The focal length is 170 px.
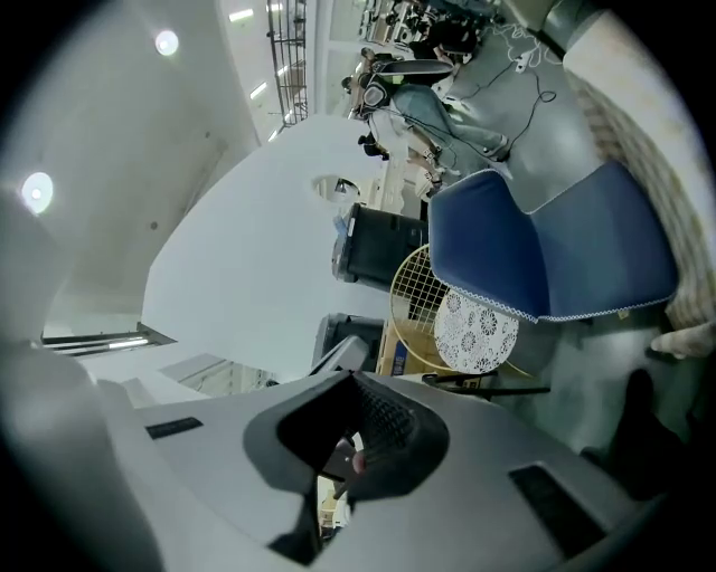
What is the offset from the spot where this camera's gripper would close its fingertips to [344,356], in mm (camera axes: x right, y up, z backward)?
(-2, -13, -54)

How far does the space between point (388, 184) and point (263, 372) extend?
14.511 feet

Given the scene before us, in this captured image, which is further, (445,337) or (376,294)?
(376,294)

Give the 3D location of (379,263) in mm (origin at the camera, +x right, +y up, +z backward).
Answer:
(184, 184, -1138)

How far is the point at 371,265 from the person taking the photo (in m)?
1.144

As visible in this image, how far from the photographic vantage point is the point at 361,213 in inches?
44.99

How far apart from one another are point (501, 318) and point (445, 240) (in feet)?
1.185

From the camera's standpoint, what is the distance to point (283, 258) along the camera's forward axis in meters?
1.762

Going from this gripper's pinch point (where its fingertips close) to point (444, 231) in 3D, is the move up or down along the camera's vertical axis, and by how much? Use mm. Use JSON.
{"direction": "up", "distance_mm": 203}

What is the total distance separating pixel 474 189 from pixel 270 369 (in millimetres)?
2097

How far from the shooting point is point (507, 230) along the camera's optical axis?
33.8 centimetres

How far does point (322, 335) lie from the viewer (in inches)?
42.11

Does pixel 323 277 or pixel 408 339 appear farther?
pixel 323 277

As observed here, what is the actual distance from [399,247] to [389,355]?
2.356 ft

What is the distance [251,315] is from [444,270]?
1865 millimetres

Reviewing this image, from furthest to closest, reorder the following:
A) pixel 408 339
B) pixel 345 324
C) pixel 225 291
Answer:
pixel 225 291
pixel 345 324
pixel 408 339

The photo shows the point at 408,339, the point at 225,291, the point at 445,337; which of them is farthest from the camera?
the point at 225,291

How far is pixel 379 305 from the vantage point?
1764mm

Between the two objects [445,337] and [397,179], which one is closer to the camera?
[445,337]

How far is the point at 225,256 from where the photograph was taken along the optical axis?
1685mm

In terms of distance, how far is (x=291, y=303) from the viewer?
1.714 metres

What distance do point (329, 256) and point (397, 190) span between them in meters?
1.033

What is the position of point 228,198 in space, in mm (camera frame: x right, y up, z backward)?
(-1622, 1205, -1765)

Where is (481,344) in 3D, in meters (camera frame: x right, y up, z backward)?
(0.481, -0.205, -0.528)

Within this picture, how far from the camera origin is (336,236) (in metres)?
1.848

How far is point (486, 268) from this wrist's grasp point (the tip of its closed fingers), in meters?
0.382

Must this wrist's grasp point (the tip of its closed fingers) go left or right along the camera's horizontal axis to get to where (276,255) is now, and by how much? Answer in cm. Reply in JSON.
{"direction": "left", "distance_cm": 83.1}
